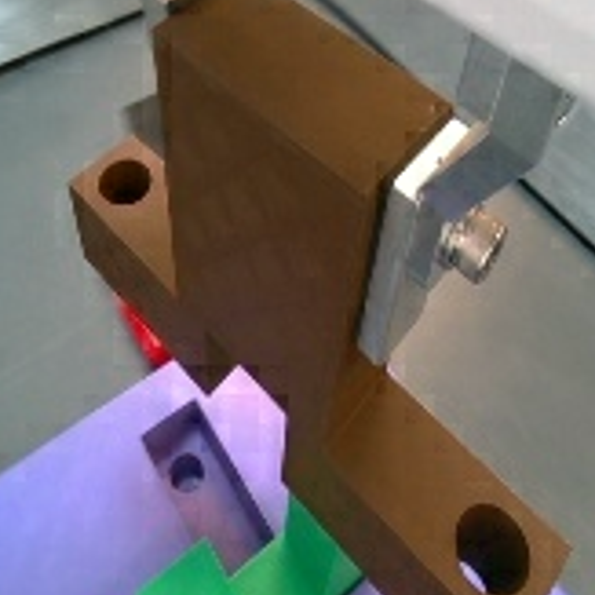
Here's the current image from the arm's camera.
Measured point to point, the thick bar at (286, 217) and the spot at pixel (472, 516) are 0.089 m apart.
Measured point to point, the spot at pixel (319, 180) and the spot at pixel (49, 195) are 0.393 m apart.
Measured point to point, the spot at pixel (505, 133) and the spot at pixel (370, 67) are 0.043 m apart.
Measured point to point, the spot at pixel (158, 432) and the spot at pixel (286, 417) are 0.145 m apart.
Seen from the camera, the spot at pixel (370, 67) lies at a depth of 0.132 m.
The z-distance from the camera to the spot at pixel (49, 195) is 0.450 m.
